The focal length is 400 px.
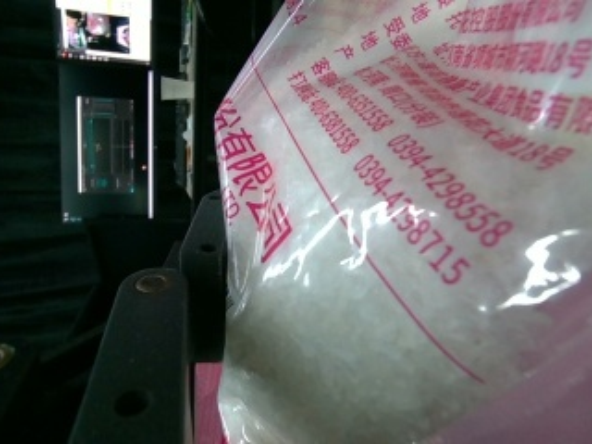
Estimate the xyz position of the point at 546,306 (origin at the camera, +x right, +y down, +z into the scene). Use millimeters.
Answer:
(41, 14, 67)

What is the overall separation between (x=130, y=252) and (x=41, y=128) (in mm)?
785

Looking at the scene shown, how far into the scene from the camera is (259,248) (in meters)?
0.092

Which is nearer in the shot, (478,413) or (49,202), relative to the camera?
(478,413)

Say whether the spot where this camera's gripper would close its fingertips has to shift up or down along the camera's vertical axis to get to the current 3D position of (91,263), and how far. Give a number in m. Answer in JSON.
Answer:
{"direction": "down", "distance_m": 0.209}

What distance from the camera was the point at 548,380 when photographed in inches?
2.64

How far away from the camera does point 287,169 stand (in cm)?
9.9

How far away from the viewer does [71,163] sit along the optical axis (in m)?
1.522

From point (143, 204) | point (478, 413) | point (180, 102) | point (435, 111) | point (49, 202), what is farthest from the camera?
point (49, 202)

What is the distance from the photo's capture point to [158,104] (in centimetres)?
152.2

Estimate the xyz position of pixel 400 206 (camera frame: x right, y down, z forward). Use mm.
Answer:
(20, -3, 79)

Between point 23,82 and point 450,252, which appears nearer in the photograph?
point 450,252

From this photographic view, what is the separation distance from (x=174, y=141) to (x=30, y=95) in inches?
34.24

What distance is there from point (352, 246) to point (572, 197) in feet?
0.129

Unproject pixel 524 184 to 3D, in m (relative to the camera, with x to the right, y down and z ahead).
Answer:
(0.042, -0.007, 0.075)

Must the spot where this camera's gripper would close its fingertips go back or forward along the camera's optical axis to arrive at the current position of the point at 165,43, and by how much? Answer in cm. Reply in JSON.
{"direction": "forward", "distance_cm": 142.3}

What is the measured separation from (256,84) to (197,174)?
3.606 feet

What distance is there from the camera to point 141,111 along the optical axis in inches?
60.44

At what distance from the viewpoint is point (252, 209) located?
0.329ft

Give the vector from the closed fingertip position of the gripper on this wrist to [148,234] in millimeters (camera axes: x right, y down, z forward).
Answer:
(-615, 42, 1524)

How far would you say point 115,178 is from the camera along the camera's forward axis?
156.7 cm

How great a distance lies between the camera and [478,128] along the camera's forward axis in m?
0.087

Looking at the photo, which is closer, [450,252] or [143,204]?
[450,252]

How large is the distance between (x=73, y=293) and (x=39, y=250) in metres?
0.274

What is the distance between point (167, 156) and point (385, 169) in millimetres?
1615

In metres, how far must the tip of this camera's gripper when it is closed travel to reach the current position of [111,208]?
1.659

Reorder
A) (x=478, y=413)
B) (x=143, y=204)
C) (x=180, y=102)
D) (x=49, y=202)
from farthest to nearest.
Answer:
(x=49, y=202) > (x=143, y=204) > (x=180, y=102) > (x=478, y=413)
